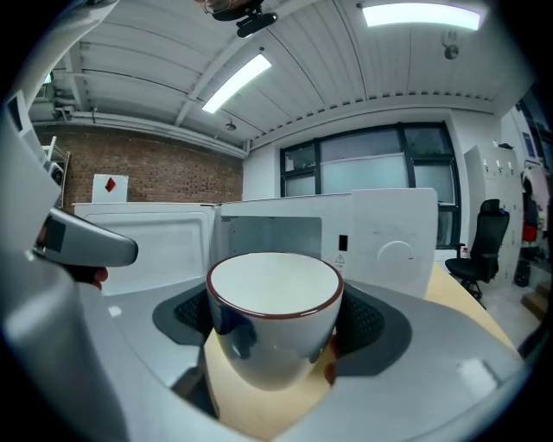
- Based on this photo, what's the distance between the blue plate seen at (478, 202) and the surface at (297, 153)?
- not in the image
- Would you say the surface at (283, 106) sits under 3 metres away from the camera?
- yes
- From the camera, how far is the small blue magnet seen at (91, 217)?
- no small blue magnet in this image
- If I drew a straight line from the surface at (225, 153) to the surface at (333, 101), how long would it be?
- 2.59 metres
